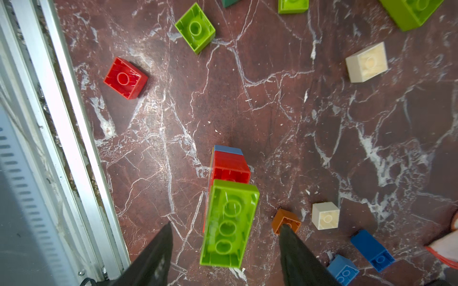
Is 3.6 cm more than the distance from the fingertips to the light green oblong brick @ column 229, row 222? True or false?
true
